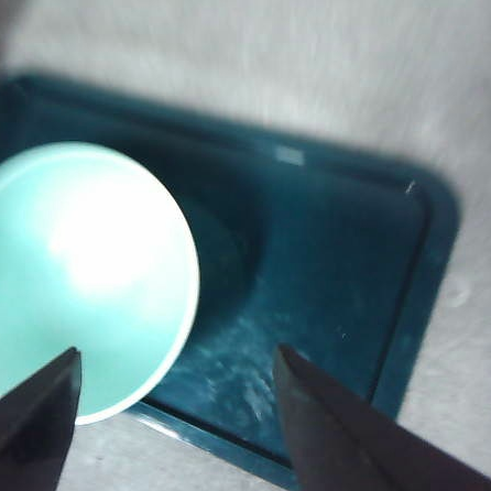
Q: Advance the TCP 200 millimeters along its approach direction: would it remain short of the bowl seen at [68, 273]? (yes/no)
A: no
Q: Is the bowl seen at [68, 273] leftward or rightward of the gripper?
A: left
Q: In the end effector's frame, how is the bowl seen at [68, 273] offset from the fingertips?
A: left: 59 millimeters, down: 41 millimeters, forward: 143 millimeters
